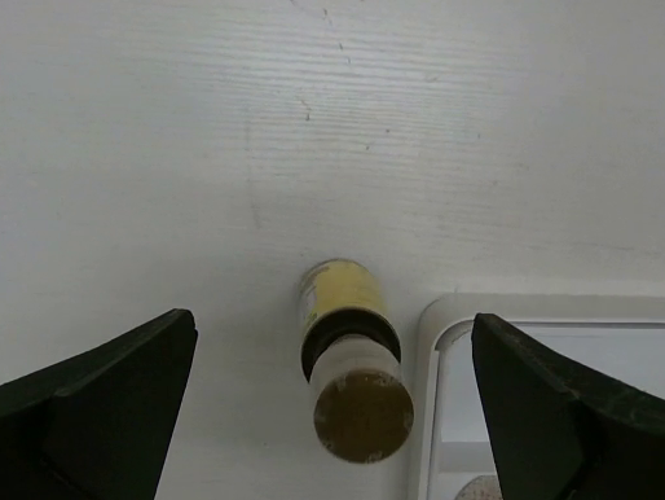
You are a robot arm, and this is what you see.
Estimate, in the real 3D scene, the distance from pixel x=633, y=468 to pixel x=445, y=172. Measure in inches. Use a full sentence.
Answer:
Measured in 3D, the distance from pixel x=633, y=468 to pixel x=445, y=172 is 9.0 in.
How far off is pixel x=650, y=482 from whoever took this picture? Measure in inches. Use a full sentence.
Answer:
In camera coordinates, pixel x=650, y=482 has a depth of 2.3 in.
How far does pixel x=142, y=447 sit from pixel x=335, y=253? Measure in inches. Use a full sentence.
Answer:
From pixel x=335, y=253 to pixel x=142, y=447 it is 7.0 in.
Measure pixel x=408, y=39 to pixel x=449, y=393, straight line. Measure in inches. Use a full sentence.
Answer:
The distance from pixel x=408, y=39 to pixel x=449, y=393 is 7.7 in.
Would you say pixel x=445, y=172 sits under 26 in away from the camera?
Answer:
yes
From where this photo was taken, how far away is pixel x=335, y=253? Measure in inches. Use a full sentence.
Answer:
Along the camera's viewing axis, pixel x=335, y=253 is 11.1 in out.
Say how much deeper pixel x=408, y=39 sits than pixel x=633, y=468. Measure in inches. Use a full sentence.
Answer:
Pixel x=408, y=39 is more remote from the camera than pixel x=633, y=468 by 8.1 in.
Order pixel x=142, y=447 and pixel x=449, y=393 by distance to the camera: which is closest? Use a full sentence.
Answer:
Measured from the camera, the closer of pixel x=142, y=447 and pixel x=449, y=393 is pixel x=142, y=447.
